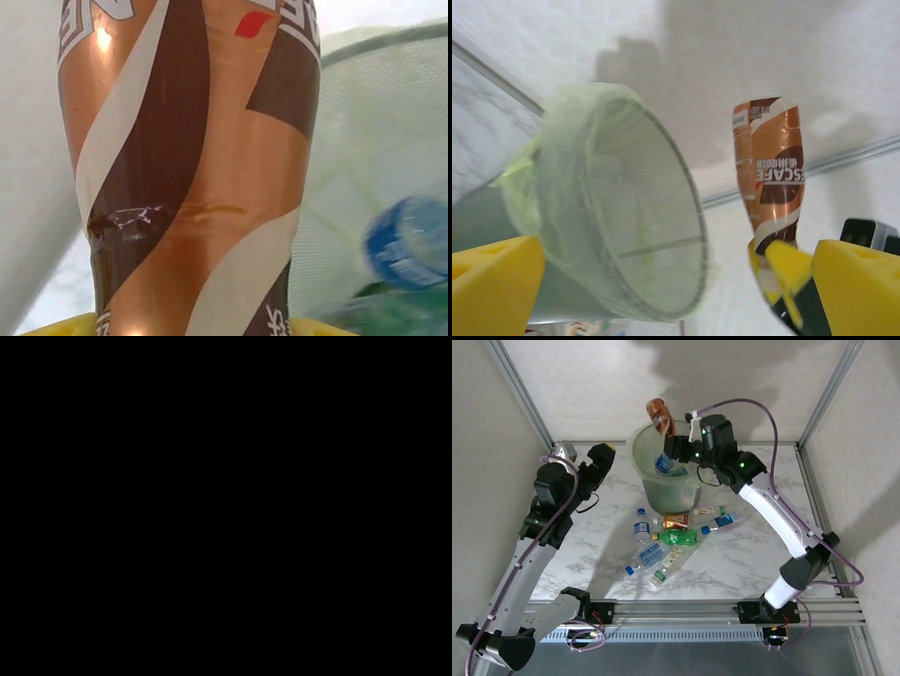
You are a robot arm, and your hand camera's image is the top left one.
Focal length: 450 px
Q: How far into the scene is point (228, 182), counting from the camera? Tell me briefly.
A: Estimated at 0.072 metres.
Q: Guess how far the brown bottle near (187, 153) is from the lens. Tell me briefly.
A: Its depth is about 0.071 metres.
Q: How far away does point (145, 202) sit from the point where this was shot? Tell me briefly.
A: Estimated at 0.070 metres.
Q: What's the distance to point (135, 295) from the camera position? Tell me briefly.
A: Maybe 0.069 metres.
Q: need distance the brown bottle near (187, 153) to point (145, 202)
Tell me briefly.
A: Roughly 0.010 metres in a straight line.
Q: Tell me how far it is between point (224, 177) and point (228, 182). Tell me briefly.
A: 0.001 metres
